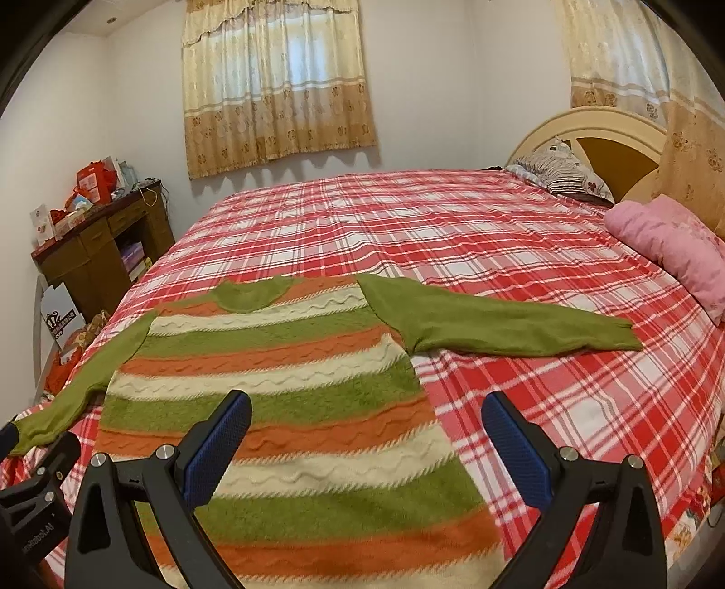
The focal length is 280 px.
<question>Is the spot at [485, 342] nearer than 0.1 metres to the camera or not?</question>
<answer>no</answer>
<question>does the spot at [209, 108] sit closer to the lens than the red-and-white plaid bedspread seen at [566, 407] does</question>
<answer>no</answer>
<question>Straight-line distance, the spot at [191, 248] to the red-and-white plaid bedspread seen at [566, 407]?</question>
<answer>They're about 87.5 centimetres apart.</answer>
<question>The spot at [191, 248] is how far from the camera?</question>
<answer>Its depth is about 66.5 centimetres.</answer>
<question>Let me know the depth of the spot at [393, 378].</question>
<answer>27.7 centimetres, roughly.</answer>
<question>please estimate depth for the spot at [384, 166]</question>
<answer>Looks like 205.3 centimetres.</answer>
